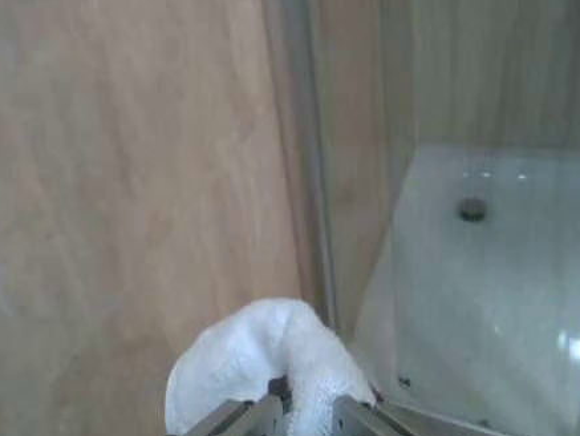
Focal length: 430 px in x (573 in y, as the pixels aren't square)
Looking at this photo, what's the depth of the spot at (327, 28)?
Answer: 53.7 cm.
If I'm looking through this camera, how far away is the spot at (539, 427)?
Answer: 63.3 cm.
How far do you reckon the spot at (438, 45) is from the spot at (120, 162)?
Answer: 35.3 cm.
